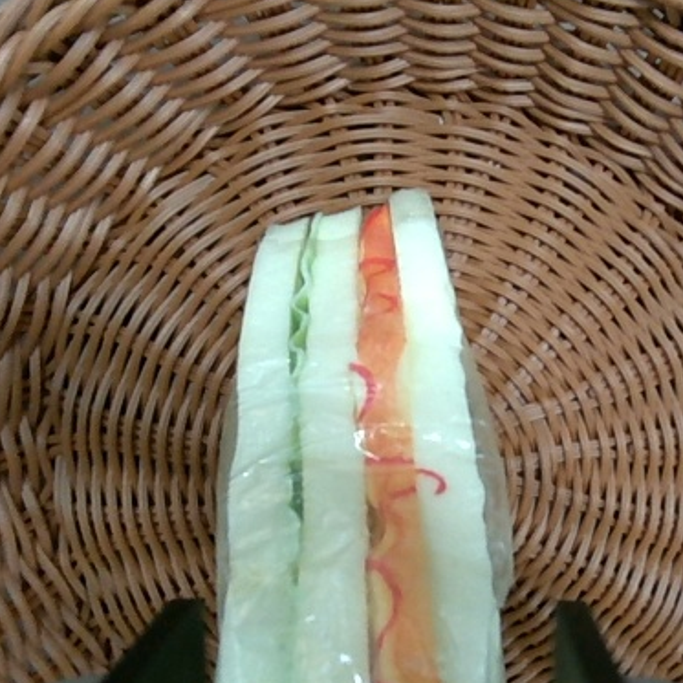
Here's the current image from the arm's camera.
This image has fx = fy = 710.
How far from the tips of my gripper is the triangular white-bread sandwich wedge at (367, 517)? Use mm. 45
